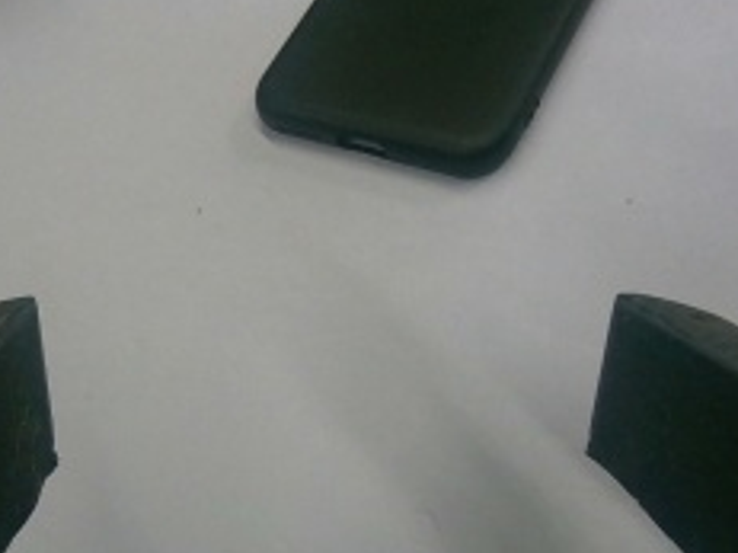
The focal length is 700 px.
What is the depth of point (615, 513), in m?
0.134
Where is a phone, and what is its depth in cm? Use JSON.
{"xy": [407, 71], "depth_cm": 18.7}
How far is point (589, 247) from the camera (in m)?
0.159
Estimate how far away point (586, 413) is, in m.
0.144
